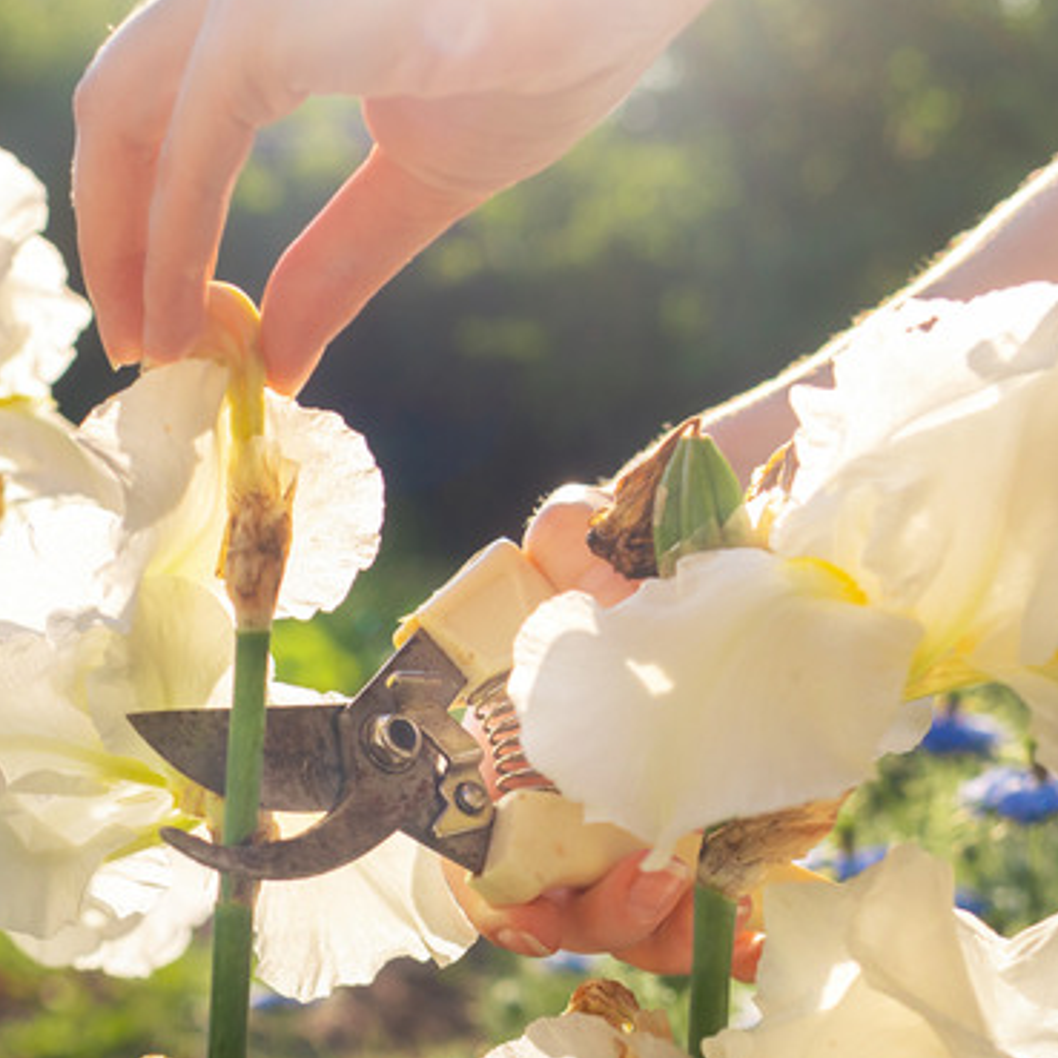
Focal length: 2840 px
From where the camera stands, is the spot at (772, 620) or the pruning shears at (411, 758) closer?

the spot at (772, 620)

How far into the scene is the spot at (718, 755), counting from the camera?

roughly 24.1 in

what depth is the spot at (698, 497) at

roughly 25.5 in

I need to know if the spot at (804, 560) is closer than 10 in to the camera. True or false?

false

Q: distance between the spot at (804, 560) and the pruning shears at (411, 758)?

roughly 7.1 in

